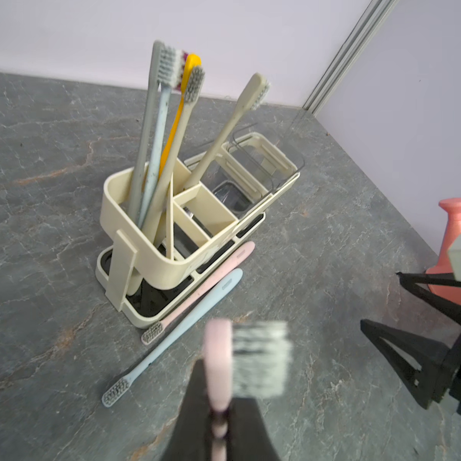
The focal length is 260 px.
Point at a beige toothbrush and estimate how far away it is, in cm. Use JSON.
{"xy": [252, 95], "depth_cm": 16.7}
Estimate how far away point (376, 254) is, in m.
0.464
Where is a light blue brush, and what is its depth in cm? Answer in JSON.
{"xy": [229, 281], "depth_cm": 29.6}
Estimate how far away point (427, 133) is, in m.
0.579
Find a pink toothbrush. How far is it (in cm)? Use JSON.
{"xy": [150, 335], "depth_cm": 23.1}
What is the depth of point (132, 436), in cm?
19.6
